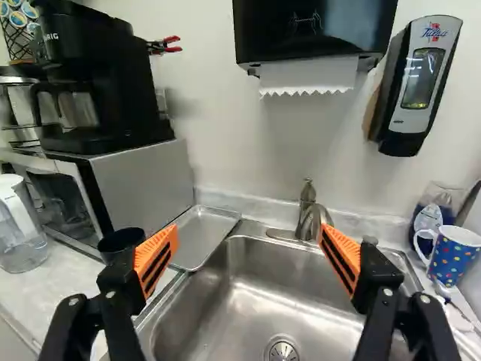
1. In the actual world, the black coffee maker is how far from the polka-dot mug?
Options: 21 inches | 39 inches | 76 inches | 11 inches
39 inches
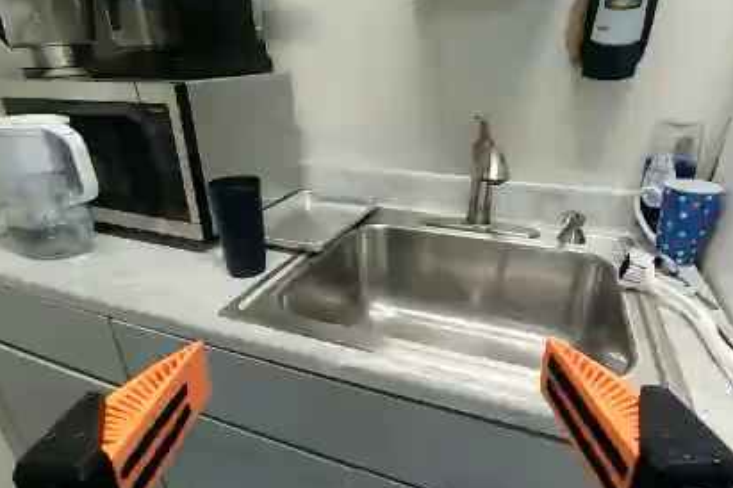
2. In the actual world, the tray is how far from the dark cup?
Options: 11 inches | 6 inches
11 inches
